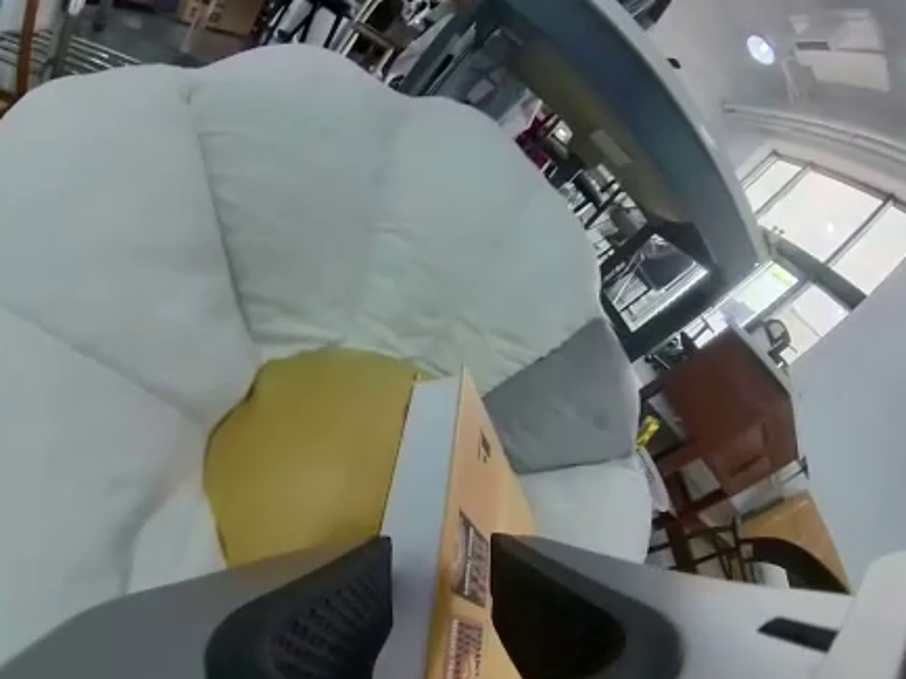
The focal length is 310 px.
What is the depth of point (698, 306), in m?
0.545
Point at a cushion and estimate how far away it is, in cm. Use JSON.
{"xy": [570, 408], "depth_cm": 48.6}
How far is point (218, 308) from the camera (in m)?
0.215
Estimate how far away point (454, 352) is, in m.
0.475
